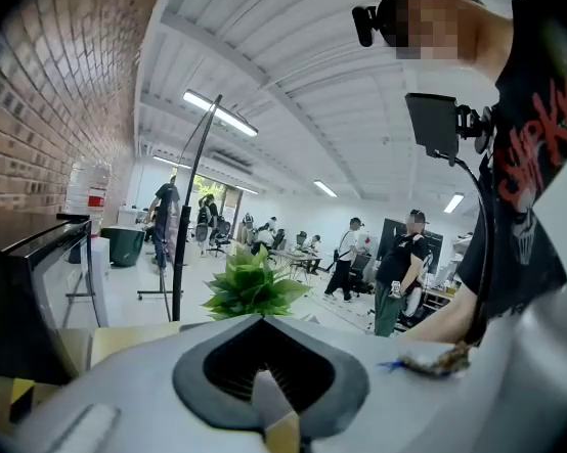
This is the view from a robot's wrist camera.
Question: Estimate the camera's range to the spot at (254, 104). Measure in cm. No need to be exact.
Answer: 201 cm

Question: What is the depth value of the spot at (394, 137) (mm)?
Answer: 1934 mm

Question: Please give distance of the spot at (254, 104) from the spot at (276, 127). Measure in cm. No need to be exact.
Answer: 61 cm

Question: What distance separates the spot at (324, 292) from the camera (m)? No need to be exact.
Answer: 3.02 m

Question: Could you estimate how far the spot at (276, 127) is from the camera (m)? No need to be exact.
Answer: 2.53 m

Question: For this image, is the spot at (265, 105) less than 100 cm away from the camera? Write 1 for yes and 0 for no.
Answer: 0

